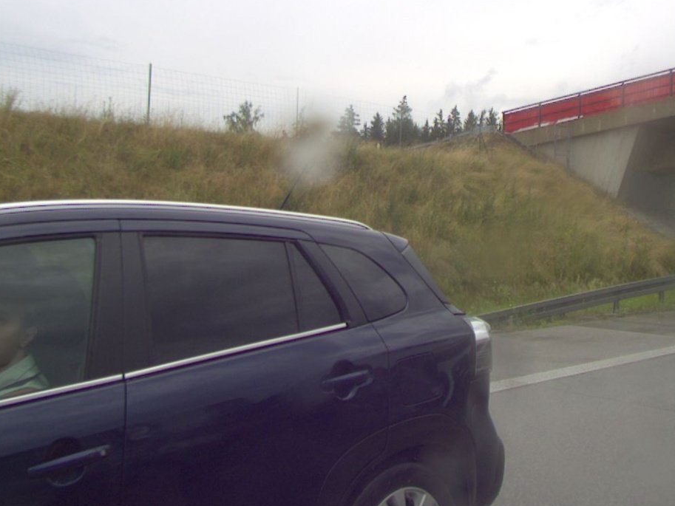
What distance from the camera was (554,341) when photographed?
414 inches

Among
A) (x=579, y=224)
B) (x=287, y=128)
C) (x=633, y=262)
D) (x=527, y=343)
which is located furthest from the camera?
(x=579, y=224)

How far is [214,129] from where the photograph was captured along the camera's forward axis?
19.2m

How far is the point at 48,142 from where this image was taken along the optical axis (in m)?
15.3

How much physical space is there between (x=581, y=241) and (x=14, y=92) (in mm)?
16005

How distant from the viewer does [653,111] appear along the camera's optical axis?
32.2 m

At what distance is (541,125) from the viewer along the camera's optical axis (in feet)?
107

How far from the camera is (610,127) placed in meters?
30.2

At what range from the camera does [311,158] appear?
66.3 feet

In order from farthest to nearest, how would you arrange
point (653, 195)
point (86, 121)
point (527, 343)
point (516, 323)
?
point (653, 195) → point (86, 121) → point (516, 323) → point (527, 343)

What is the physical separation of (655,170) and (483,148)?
7.28 metres

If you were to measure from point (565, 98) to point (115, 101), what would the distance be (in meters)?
21.4

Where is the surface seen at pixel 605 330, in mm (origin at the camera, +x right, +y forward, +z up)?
(4339, 11915, -1203)

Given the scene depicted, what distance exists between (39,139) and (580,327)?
1123cm

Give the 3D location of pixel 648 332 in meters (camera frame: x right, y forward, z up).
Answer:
(4.90, 11.60, -1.20)

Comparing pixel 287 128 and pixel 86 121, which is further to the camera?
pixel 287 128

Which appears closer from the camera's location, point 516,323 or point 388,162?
point 516,323

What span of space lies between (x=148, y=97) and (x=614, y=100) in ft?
66.0

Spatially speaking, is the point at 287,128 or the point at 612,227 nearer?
the point at 287,128

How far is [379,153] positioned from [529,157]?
1036cm

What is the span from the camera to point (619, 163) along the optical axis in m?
30.1

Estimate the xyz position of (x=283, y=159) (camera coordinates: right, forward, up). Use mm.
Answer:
(-1433, 19388, 2390)

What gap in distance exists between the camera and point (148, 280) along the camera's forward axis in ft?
11.1
